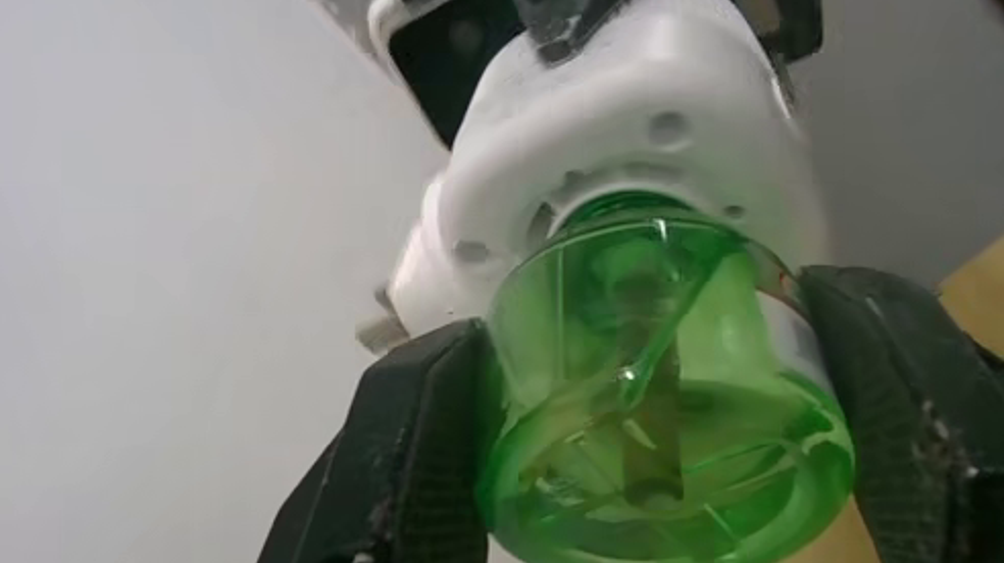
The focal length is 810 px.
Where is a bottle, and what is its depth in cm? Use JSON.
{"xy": [672, 443], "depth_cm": 8.5}
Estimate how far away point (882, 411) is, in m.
0.08
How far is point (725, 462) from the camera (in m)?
0.09
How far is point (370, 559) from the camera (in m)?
0.06
